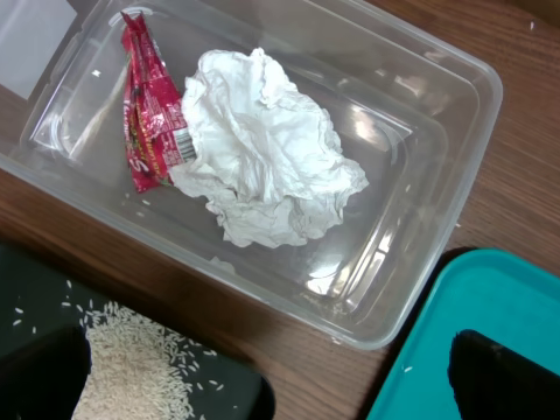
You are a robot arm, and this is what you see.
From the camera's view, which side of the white tissue seen at 275,179 should I push, right or left, to slide it toward the red wrapper seen at 156,133?
right

Counting pixel columns from the left edge, does the red wrapper seen at 156,133 sit in a higher-numbered column than the white tissue seen at 275,179?
no

